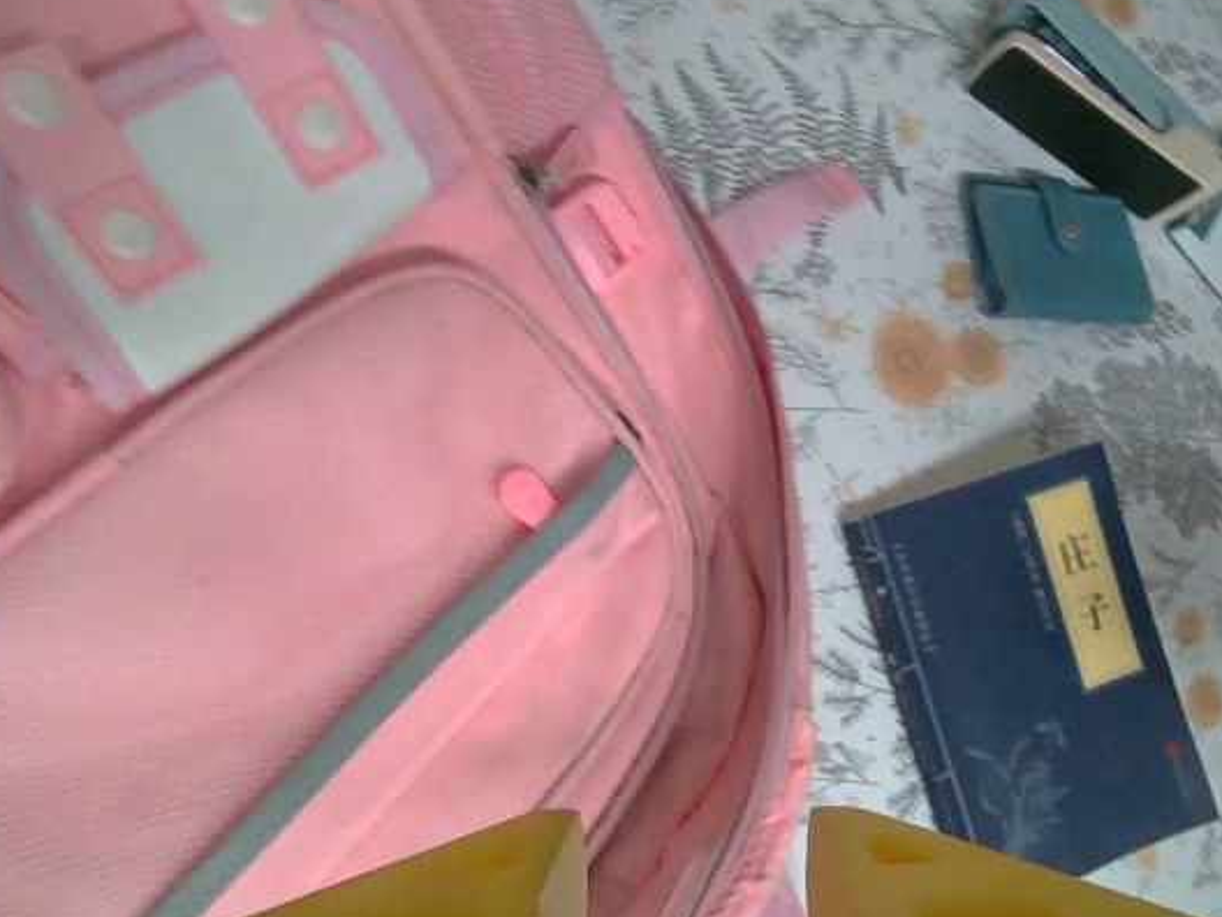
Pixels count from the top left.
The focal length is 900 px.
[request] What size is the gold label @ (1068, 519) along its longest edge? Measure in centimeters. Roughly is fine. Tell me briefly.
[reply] The length of the gold label @ (1068, 519) is about 9 cm.
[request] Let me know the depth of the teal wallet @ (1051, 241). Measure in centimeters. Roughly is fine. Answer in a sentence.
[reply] The z-distance from the camera to the teal wallet @ (1051, 241) is 45 cm.
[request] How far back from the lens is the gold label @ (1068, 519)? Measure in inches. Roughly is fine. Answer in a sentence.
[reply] Seen from the camera, the gold label @ (1068, 519) lies at a depth of 16 in.
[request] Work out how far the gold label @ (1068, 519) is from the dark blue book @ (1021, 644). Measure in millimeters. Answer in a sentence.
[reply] Taking depth into account, the gold label @ (1068, 519) and the dark blue book @ (1021, 644) are 62 mm apart.
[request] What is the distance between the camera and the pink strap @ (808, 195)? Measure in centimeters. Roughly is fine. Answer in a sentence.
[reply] The camera sees the pink strap @ (808, 195) at a depth of 42 cm.
